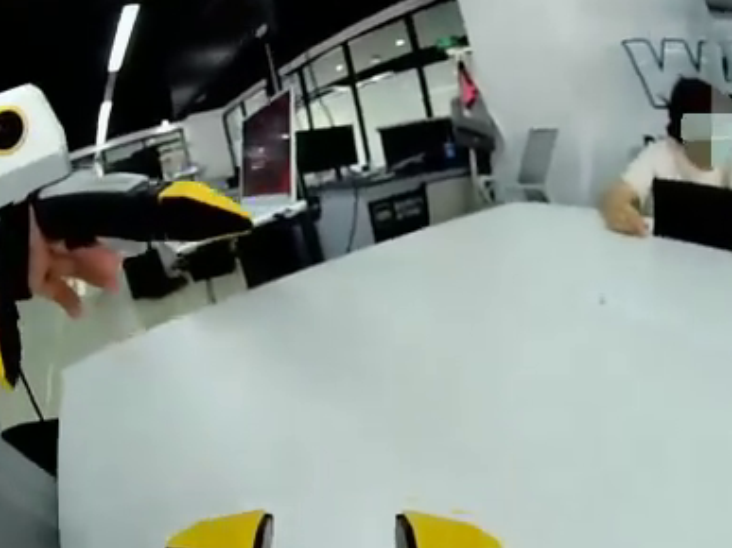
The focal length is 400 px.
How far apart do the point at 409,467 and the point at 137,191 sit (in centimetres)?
23.4

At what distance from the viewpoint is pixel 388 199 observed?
7.382 feet

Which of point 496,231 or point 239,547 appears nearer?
point 239,547

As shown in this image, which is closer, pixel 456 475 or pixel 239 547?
pixel 239 547

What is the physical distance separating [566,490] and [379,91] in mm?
4164

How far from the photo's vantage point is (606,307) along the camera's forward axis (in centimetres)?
42.3

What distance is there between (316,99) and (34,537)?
473.8 cm

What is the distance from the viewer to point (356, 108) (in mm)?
4060

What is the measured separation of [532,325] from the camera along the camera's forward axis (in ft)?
1.337

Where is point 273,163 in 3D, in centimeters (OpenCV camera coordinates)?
(-18.7, -23.2, 79.3)

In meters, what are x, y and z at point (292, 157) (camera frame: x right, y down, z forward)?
(-0.133, -0.218, 0.714)

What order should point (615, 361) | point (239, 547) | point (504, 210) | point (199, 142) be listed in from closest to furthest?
point (239, 547) < point (615, 361) < point (504, 210) < point (199, 142)

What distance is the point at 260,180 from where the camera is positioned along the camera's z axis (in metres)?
0.868

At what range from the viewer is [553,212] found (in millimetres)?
976

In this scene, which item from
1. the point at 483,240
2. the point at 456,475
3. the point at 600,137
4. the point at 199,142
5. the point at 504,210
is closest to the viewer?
the point at 456,475

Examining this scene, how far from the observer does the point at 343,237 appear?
2176mm

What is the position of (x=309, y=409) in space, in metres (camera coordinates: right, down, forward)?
(-0.047, 0.114, 0.321)

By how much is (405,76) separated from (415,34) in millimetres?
447

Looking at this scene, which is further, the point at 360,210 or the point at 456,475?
the point at 360,210

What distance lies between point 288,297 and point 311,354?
20.9 centimetres

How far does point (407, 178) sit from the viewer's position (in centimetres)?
228.2

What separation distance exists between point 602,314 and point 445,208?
212.2 centimetres

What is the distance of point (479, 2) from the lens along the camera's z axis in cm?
215.0
